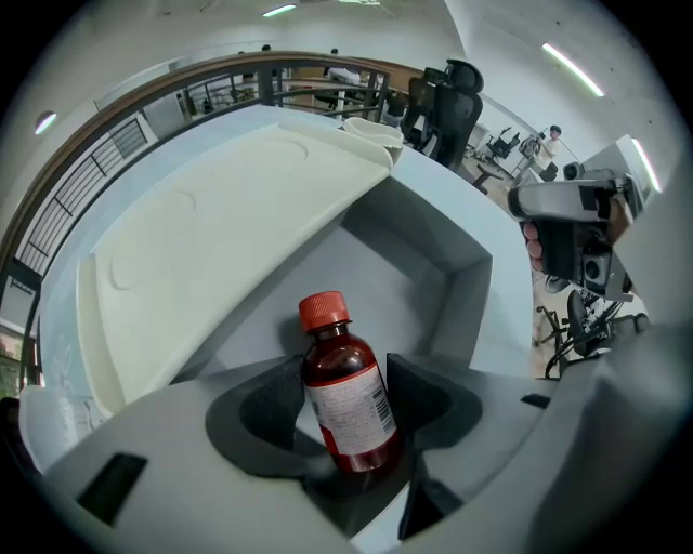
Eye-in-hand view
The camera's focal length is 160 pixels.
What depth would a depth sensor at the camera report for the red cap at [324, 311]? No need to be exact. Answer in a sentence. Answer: Relative to the camera, the red cap at [324, 311] sits at a depth of 3 inches.
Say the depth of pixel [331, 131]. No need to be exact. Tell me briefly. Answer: From the lens, pixel [331, 131] is about 5 inches away.
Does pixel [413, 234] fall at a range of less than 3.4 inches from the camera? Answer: nope
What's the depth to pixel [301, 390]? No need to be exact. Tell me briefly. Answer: The picture puts pixel [301, 390] at a depth of 3 inches.
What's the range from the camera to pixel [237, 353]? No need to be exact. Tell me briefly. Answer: Pixel [237, 353] has a depth from the camera of 4 inches.
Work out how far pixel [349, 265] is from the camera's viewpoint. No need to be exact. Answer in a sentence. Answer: Seen from the camera, pixel [349, 265] lies at a depth of 6 inches.
